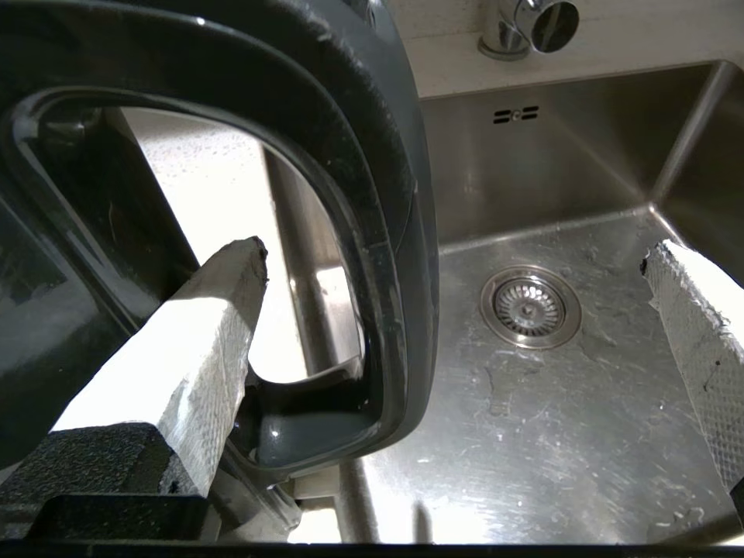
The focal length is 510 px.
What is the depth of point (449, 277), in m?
0.611
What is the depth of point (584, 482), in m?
0.472
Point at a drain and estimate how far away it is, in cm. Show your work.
Position in the image: (531, 308)
Opposite edges: (481, 307), (580, 307)
Size in pixels = 580 - 481 = 99 px
True size ~ 11.7 cm
Depth = focal length * true size / size in pixels = 510 * 11.7 / 99 = 60.3 cm
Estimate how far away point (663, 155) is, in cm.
62.2
